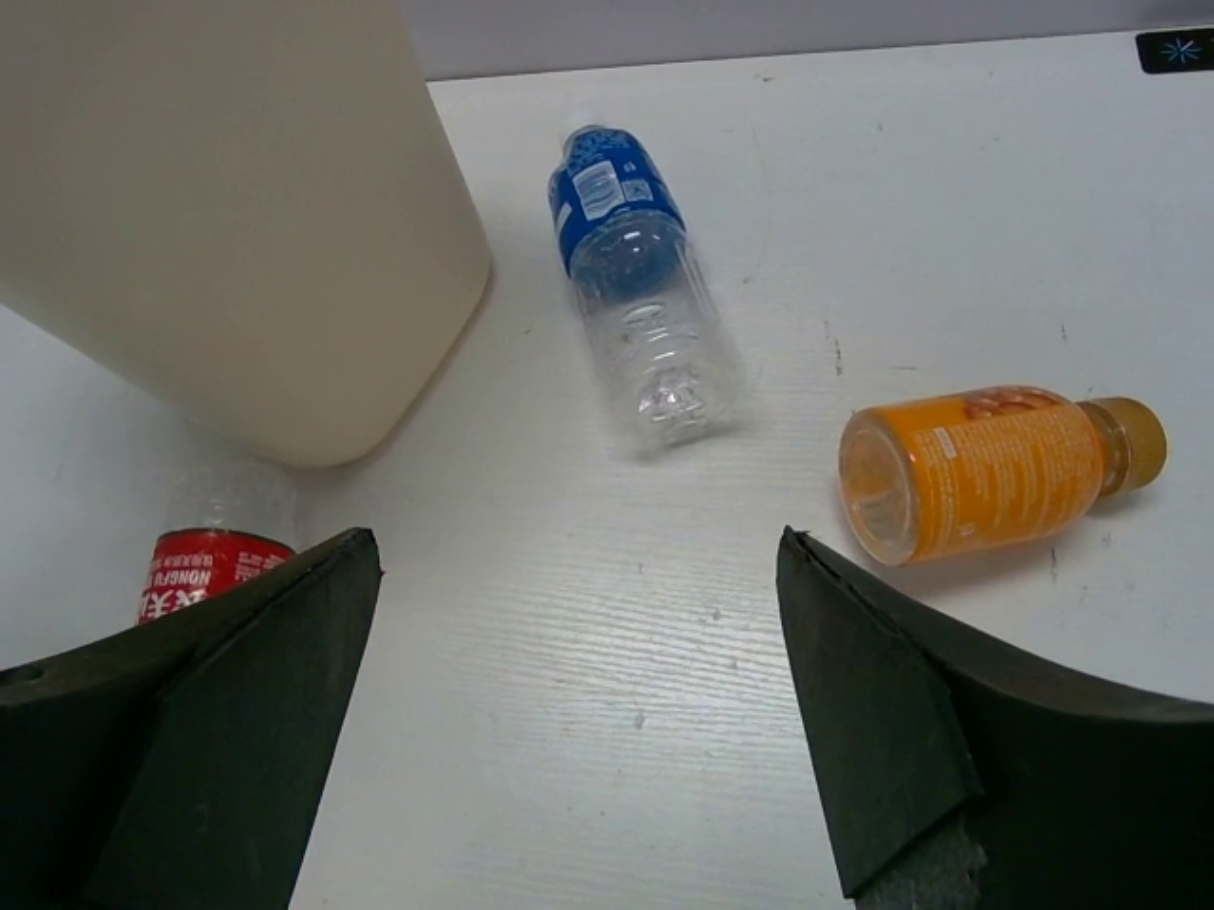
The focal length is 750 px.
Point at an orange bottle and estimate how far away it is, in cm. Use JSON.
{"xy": [983, 469], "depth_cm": 26.4}
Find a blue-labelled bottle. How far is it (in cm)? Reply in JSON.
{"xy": [659, 342], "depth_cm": 32.0}
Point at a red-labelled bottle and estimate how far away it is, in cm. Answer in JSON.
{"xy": [234, 529], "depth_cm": 33.1}
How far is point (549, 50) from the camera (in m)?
0.49
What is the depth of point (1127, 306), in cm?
35.3
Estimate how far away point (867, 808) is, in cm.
9.8
